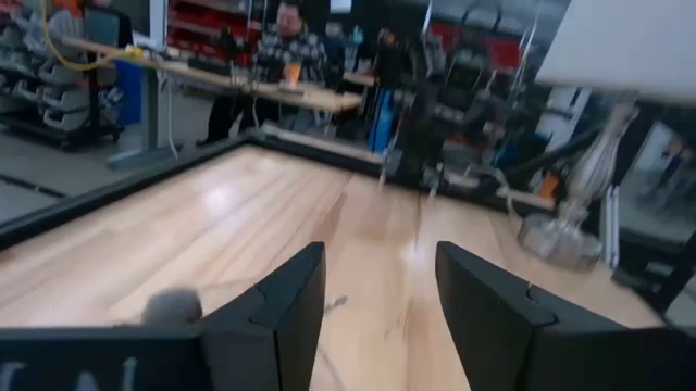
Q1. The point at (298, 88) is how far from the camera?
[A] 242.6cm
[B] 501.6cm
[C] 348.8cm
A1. A

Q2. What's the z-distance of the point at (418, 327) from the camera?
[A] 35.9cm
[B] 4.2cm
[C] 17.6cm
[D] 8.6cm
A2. A

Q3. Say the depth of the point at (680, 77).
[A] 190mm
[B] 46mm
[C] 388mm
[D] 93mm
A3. C

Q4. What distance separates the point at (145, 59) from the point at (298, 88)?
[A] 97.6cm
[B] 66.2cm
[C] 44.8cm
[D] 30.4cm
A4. A

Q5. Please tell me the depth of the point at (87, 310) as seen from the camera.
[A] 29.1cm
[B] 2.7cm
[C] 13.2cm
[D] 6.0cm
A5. A

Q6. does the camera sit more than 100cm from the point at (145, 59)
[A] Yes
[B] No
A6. A

